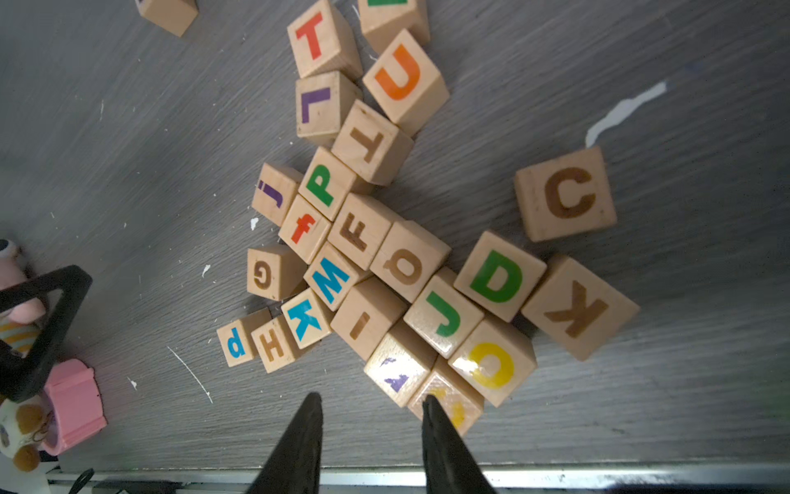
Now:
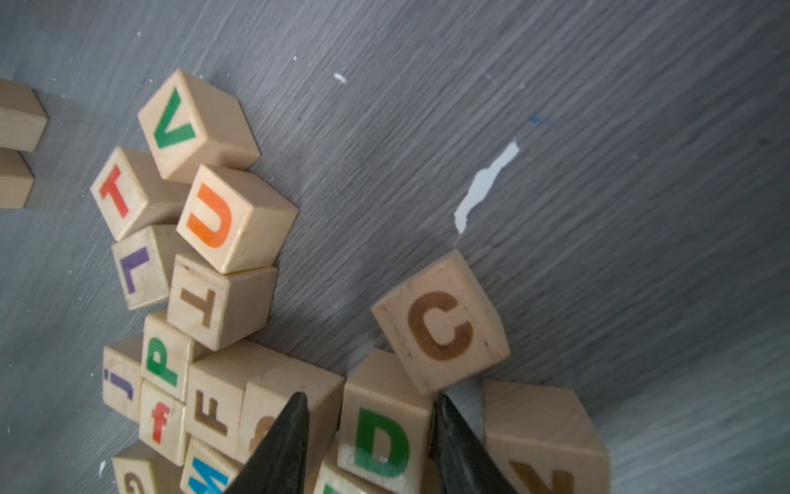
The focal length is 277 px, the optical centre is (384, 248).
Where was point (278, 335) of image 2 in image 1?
[396, 196]
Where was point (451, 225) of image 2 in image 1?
[581, 139]
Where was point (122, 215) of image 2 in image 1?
[313, 57]
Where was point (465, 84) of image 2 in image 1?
[642, 21]
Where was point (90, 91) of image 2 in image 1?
out of view
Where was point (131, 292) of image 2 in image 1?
[304, 122]
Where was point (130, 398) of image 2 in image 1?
[278, 206]
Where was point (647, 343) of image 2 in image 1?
[704, 262]
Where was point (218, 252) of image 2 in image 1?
[397, 104]
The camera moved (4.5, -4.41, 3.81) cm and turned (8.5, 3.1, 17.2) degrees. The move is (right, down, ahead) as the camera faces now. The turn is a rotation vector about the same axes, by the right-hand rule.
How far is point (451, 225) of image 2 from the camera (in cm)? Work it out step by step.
Match in image 1: (581, 139)
Lens distortion: small
With the camera's turn undone = (581, 139) rotated by (-8.5, -3.1, -17.2) degrees = (518, 141)
Shift in y = 141 - 225 = -84 px
Pixels from centre = 141 - 248 = -107 px
Depth = (focal length × move down - pixels from centre × move ahead) / shift = (277 × (-4.41) - (-107) × 3.81) / (-84) = (-1221.57 - (-407.67)) / (-84) = -813.9 / (-84) = 9.7 cm
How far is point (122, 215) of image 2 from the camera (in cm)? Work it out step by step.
Match in image 1: (313, 57)
Lens distortion: small, but non-square pixels can throw off triangulation
Estimated depth ≈ 12.2 cm
